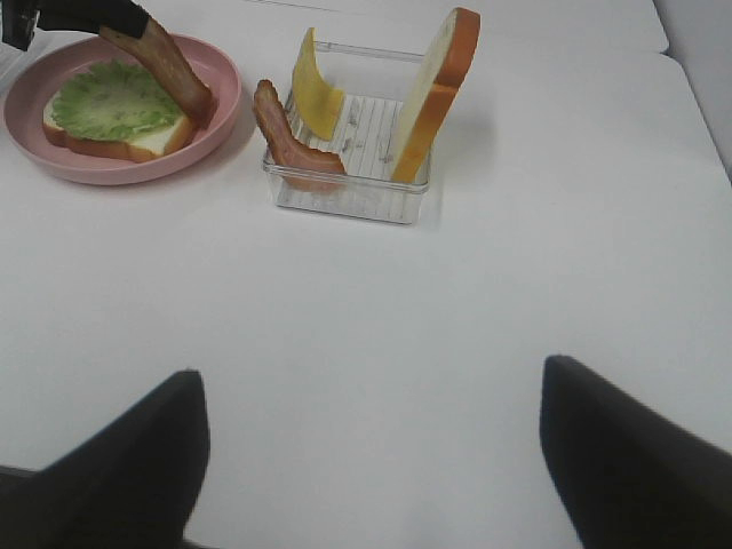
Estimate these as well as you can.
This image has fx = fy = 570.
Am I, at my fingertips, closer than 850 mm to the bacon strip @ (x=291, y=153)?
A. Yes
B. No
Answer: A
